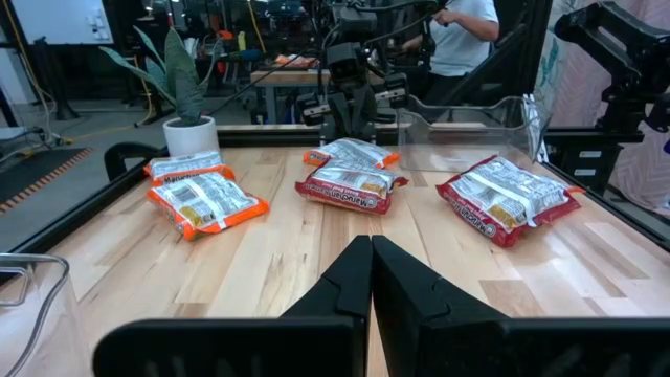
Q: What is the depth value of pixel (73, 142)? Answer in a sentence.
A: The image puts pixel (73, 142) at a depth of 357cm.
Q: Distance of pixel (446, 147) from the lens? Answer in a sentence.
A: From where the picture was taken, pixel (446, 147) is about 64cm away.
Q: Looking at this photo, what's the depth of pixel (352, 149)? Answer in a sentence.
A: From the viewpoint of this photo, pixel (352, 149) is 57cm away.
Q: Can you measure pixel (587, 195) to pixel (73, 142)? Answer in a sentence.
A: Going straight from pixel (587, 195) to pixel (73, 142) covers 445cm.
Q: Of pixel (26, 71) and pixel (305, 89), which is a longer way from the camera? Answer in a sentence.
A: Of pixel (26, 71) and pixel (305, 89), the camera is farther from pixel (26, 71).
